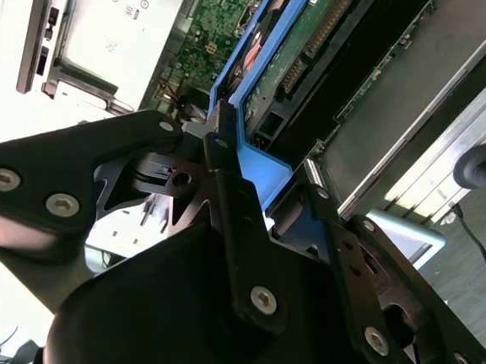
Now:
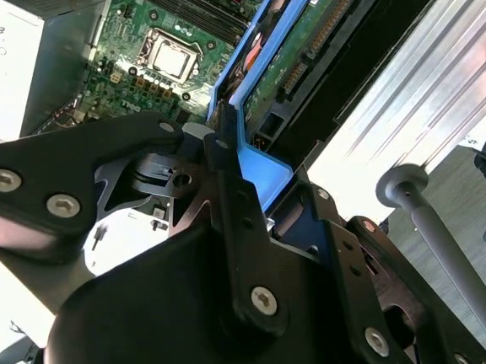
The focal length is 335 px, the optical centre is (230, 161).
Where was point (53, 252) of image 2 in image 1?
on the gripper
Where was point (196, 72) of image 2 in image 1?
hidden
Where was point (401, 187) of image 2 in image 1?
[482, 167]
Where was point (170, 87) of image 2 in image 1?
hidden
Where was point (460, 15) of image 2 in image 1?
out of view
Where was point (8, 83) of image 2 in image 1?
[141, 41]
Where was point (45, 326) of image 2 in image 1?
on the gripper
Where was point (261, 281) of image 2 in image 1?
on the gripper
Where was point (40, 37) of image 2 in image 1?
out of view
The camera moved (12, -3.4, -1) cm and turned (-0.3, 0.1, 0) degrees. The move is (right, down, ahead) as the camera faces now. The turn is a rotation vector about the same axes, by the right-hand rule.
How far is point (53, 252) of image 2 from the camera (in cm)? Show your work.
Match in image 1: it moves with the camera, so can't triangulate
Depth by eye ≈ 6.4 cm
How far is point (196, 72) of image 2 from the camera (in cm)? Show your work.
Match in image 1: hidden, so can't triangulate
Depth by eye ≈ 42.3 cm
